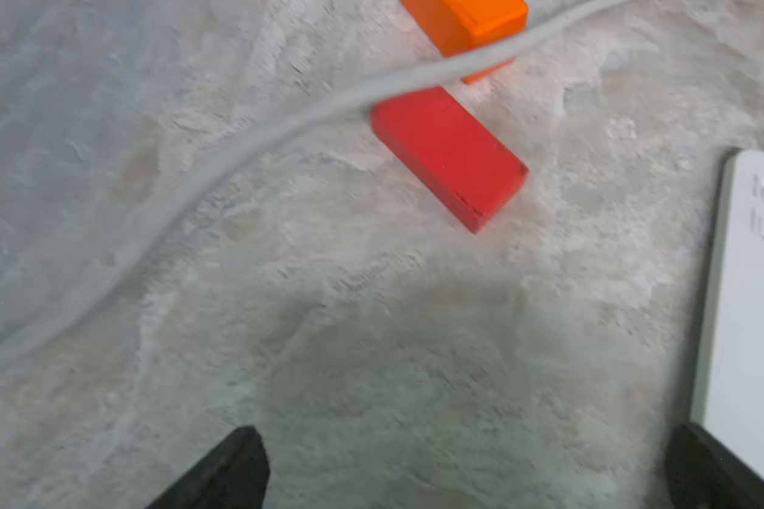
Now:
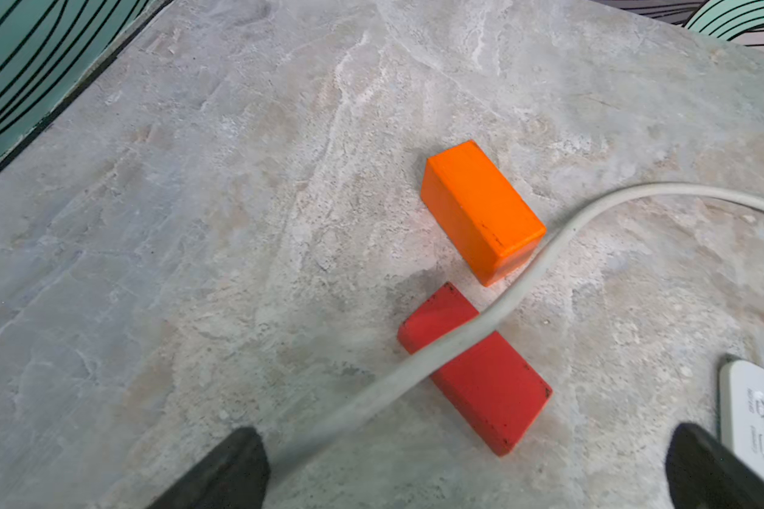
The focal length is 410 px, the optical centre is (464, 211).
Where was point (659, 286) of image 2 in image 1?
[665, 84]
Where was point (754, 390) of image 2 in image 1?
[761, 176]
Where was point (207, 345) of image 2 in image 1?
[187, 137]
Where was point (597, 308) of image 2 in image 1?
[591, 105]
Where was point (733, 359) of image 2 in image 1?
[742, 150]
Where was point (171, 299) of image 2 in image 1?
[150, 97]
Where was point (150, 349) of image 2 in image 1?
[135, 140]
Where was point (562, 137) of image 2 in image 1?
out of view
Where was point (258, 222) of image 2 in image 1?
[230, 27]
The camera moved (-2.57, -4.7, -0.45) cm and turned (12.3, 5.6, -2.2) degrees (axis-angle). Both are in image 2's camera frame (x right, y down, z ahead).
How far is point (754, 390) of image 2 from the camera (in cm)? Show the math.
Same point in image 1: (761, 176)
Lens distortion: small, but non-square pixels can throw off triangulation
Depth by eye: about 19.1 cm
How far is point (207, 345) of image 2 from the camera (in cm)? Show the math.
Same point in image 1: (187, 137)
Lens distortion: small, but non-square pixels can throw off triangulation
Depth by eye: about 16.0 cm
